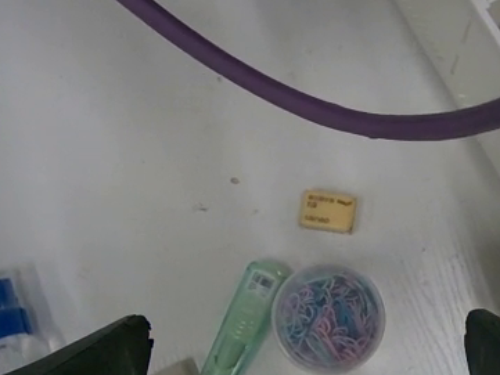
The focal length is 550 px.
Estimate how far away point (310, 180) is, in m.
0.347
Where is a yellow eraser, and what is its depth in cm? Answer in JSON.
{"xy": [327, 211], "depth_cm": 33.3}
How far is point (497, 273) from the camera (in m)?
0.332
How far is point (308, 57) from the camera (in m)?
0.357
